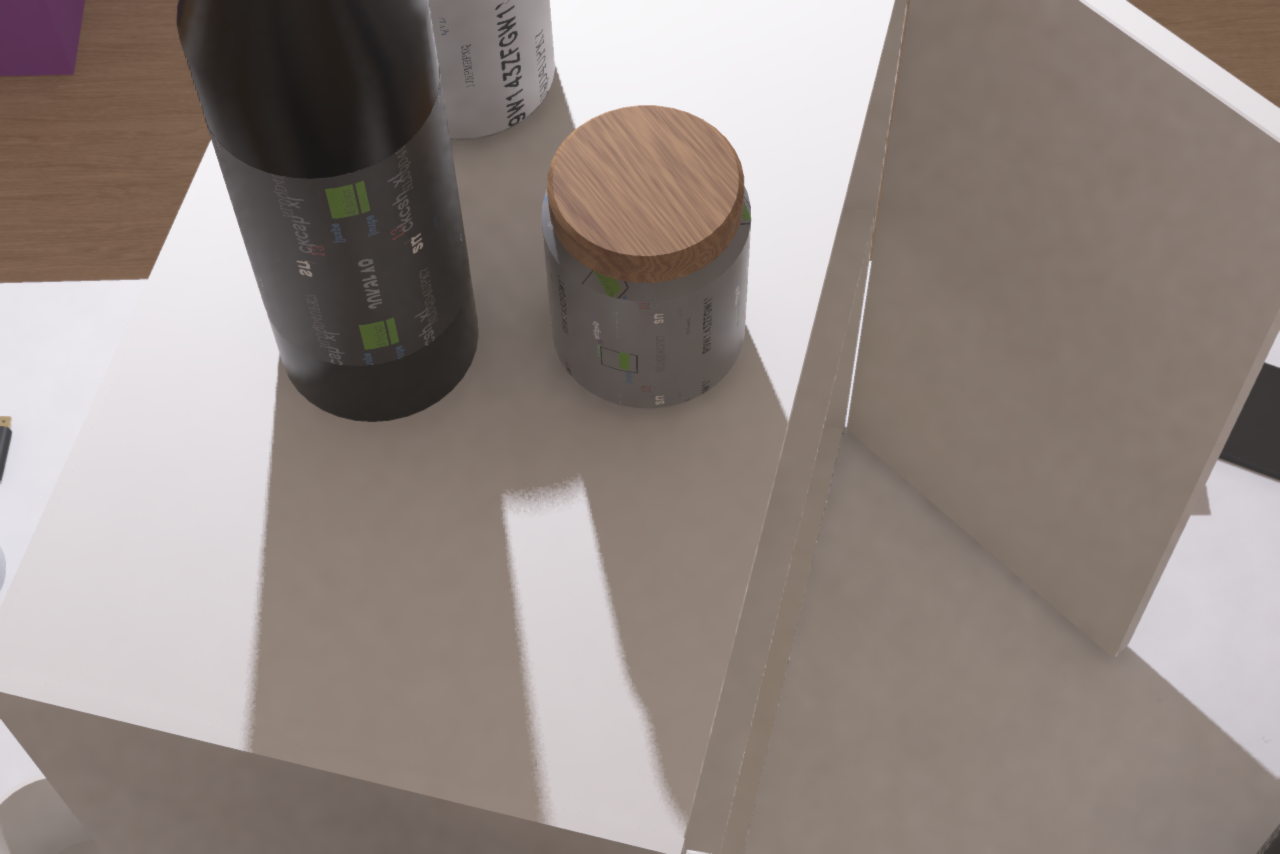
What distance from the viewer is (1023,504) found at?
3.860 ft

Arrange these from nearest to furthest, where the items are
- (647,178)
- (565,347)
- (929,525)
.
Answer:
(647,178)
(565,347)
(929,525)

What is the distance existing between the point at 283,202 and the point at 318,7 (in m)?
0.081

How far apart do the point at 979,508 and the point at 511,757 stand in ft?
1.947

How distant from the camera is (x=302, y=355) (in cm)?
72.6

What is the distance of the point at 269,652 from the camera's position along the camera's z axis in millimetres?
708

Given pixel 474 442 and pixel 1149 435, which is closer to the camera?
pixel 474 442

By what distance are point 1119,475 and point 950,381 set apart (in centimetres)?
12.1

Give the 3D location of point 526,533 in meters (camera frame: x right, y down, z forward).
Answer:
(-0.041, 0.038, 0.730)

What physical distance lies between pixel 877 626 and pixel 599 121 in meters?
0.597

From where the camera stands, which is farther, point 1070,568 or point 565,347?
point 1070,568

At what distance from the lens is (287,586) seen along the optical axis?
28.39 inches

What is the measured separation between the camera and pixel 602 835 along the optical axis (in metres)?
0.673

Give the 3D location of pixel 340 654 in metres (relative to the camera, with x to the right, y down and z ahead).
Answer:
(-0.105, 0.080, 0.708)

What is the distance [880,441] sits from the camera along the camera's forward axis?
1269 millimetres

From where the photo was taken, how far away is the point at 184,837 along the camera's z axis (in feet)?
2.649

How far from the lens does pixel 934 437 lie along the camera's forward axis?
3.967ft
